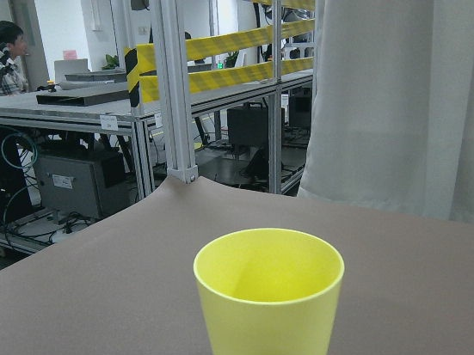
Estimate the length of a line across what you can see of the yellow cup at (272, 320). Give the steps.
Actual size ≈ 6.4 cm
Endpoints: (205, 320), (333, 320)
Size in pixels = 333 − 205 = 128 px
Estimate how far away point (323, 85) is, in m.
1.01
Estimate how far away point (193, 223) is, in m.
0.47
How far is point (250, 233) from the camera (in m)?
0.24
